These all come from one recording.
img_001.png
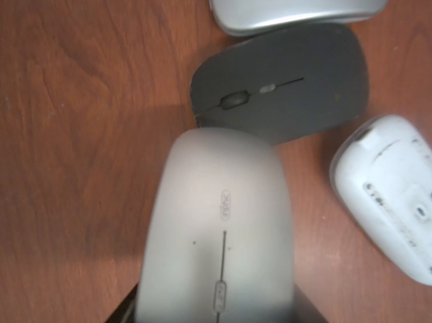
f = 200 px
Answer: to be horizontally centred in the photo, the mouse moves left.
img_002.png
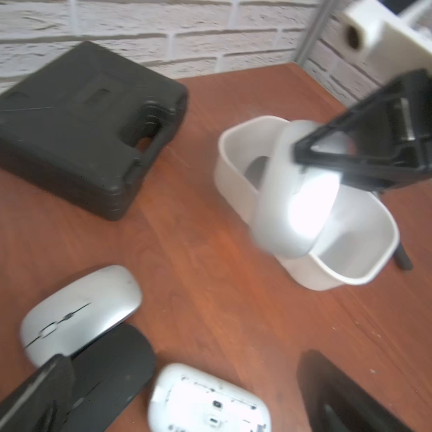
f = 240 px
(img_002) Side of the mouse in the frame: left.
